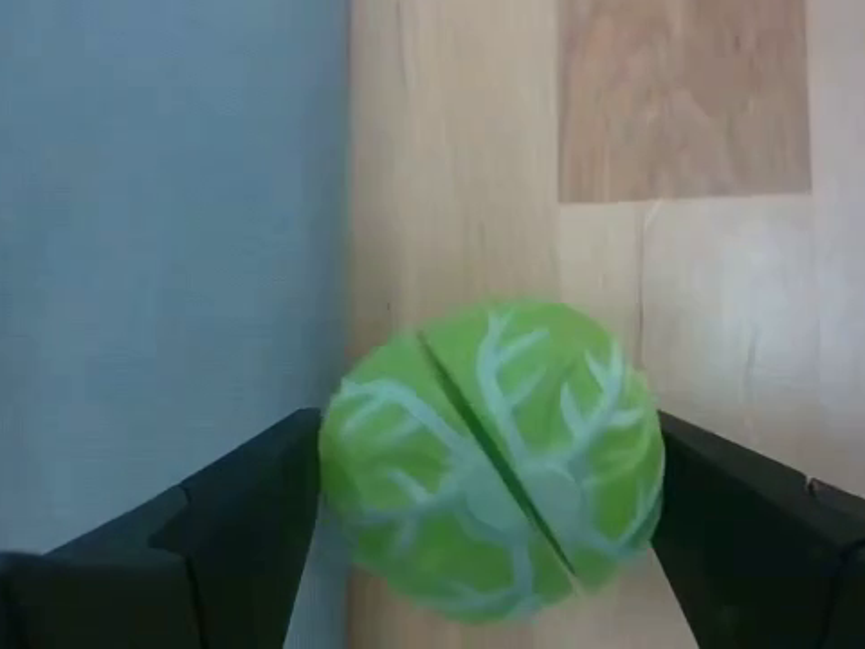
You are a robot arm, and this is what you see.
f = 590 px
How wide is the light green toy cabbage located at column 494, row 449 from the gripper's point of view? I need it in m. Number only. 0.048
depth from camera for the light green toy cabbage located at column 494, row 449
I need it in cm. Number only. 7.8
